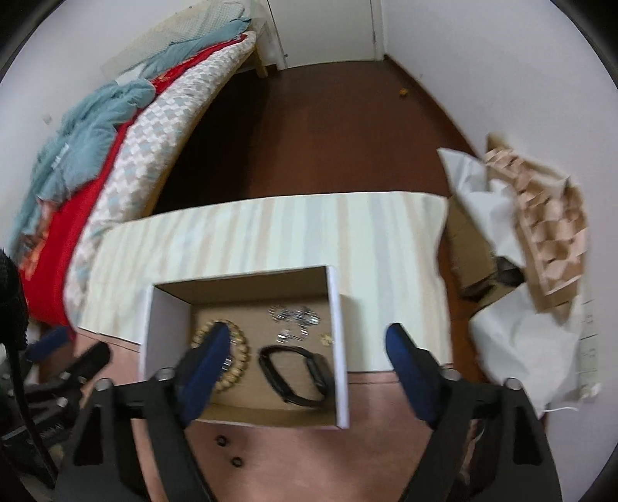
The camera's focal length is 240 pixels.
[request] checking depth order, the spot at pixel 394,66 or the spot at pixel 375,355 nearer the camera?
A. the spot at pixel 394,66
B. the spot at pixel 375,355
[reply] B. the spot at pixel 375,355
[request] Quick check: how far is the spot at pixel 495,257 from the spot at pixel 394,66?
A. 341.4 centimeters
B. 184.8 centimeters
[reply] B. 184.8 centimeters
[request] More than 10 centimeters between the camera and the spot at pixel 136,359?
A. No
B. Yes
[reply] B. Yes
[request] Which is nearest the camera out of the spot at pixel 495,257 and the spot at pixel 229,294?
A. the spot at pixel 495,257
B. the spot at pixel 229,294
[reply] B. the spot at pixel 229,294
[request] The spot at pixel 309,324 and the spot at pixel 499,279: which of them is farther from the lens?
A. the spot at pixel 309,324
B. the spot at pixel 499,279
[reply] B. the spot at pixel 499,279
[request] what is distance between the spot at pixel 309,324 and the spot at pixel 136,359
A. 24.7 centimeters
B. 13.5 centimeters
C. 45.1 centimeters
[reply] A. 24.7 centimeters
